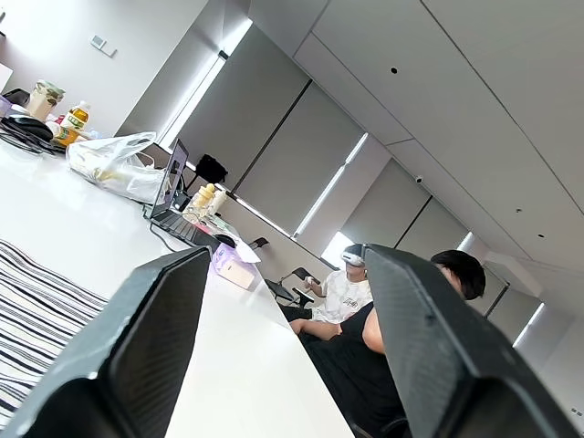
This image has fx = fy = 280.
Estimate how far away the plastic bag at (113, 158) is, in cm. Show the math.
Real size ≈ 15.9 cm
Endpoints: (111, 138), (119, 195)
Apparent size = √((119 - 111)² + (195 - 138)²) = 58 px
Distance from the camera = focal length × real size / apparent size = 280 × 15.9 / 58 = 76.8 cm
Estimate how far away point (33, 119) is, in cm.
76.2
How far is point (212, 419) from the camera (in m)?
0.28
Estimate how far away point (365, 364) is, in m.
0.98
